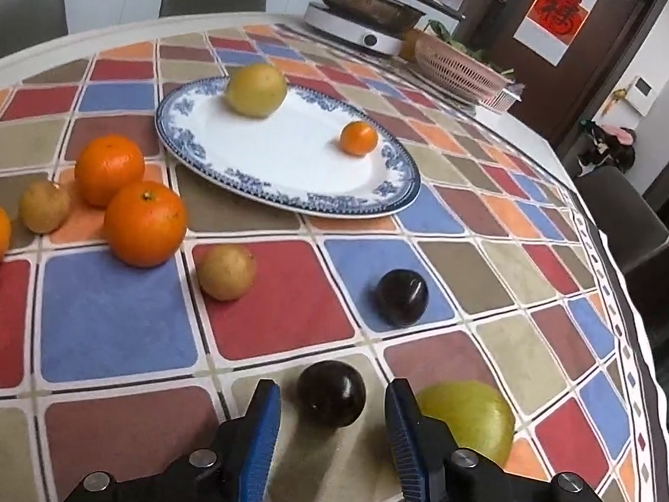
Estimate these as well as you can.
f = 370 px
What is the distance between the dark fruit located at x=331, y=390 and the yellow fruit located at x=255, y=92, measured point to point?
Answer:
236 millimetres
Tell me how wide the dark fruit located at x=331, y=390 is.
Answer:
26 millimetres
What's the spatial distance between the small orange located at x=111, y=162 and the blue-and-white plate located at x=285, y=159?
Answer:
133 millimetres
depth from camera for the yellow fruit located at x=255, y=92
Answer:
255 millimetres
